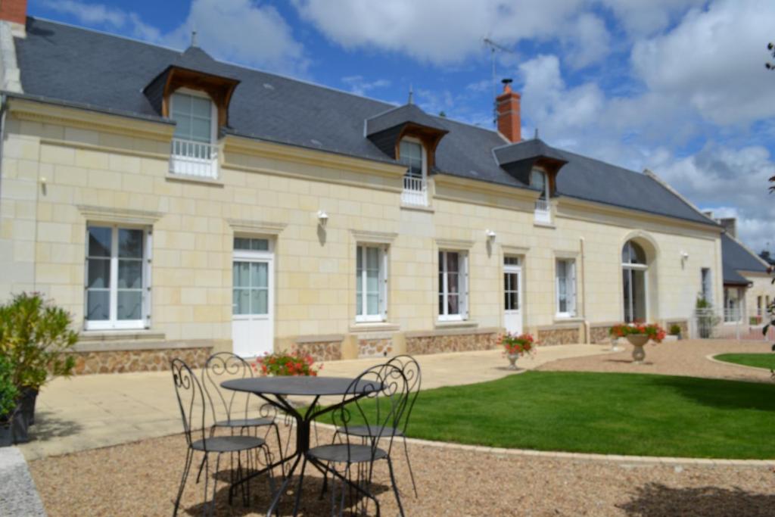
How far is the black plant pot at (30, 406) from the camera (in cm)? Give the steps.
Edge pixels: (33, 388), (28, 425)
True size: about 35.1 cm
Apparent size = sqrt((33 - 28)^2 + (425 - 388)^2) = 37 px
Focal length: about 620 px
Distance = focal length * true size / apparent size = 620 * 35.1 / 37 = 588.2 cm
